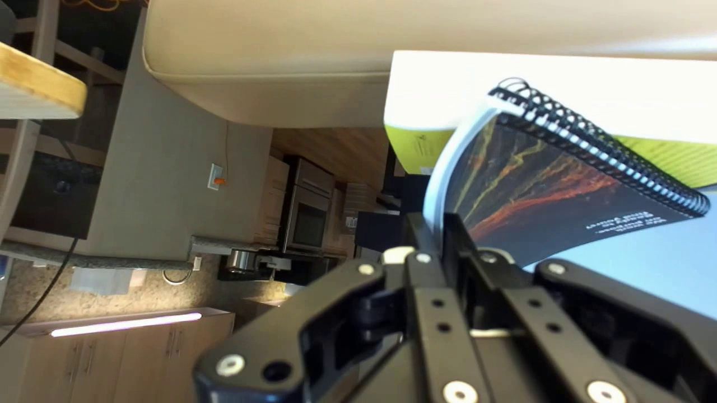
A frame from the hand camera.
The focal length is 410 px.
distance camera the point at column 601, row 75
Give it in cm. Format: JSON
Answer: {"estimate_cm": 17.4}
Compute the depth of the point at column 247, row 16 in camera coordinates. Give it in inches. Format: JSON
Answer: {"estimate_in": 10.3}
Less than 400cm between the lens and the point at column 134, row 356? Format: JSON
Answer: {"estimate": true}
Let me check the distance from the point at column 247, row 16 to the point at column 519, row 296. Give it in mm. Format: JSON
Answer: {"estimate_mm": 242}
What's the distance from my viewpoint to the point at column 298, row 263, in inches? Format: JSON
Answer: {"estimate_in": 169.2}
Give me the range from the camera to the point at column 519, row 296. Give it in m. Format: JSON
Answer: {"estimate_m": 0.100}
